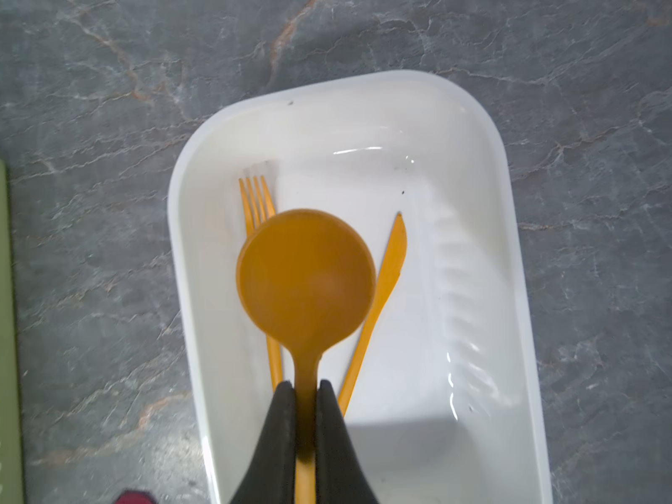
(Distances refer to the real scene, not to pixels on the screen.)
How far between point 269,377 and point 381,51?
231 mm

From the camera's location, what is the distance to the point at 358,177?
0.197 meters

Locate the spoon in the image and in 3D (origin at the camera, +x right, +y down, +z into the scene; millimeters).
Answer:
(305, 275), at (-9, 6, 82)

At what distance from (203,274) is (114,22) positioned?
196mm

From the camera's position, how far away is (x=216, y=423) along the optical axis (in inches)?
5.62

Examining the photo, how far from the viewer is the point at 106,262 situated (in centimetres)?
19.3

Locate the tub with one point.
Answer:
(346,83)

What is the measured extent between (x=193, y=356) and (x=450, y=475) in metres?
0.177

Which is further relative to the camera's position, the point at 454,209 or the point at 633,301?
the point at 633,301

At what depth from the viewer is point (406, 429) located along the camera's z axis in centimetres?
21.0

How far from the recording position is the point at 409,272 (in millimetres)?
204

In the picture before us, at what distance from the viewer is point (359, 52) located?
19.6cm

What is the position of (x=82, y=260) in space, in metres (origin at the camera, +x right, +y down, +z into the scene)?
(-0.191, 0.006, 0.192)

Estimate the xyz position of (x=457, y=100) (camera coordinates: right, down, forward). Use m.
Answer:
(0.055, -0.066, 0.135)

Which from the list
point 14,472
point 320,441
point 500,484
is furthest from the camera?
point 14,472

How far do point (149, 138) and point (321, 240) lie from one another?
0.615 ft

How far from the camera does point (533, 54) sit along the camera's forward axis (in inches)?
8.00

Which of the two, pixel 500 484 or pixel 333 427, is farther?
pixel 500 484

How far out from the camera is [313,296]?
83 millimetres
